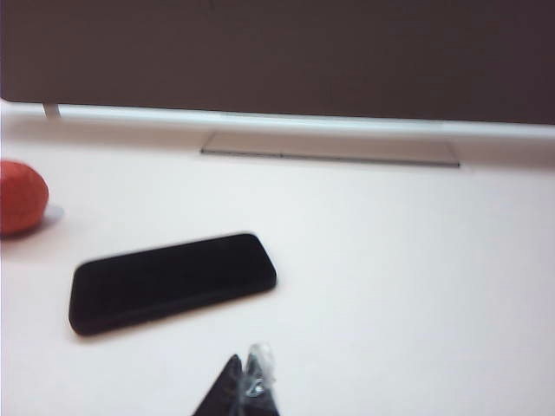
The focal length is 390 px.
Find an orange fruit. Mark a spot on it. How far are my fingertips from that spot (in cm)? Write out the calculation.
Where the fingertips would meet: at (245, 360), depth ≈ 9.6 cm
Orange fruit: at (19, 198), depth ≈ 38.2 cm
Ahead = object depth − fingertip depth = 38.2 − 9.6 = 28.6 cm
Right of the fingertips ≈ -24.5 cm
Down from the fingertips ≈ -4.6 cm
Straight-line distance = √(ahead² + right² + down²) = √(28.6² + (-24.5)² + (-4.6)²) = 37.9 cm
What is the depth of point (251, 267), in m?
0.347
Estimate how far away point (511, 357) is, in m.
0.279
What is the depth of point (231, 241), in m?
0.380
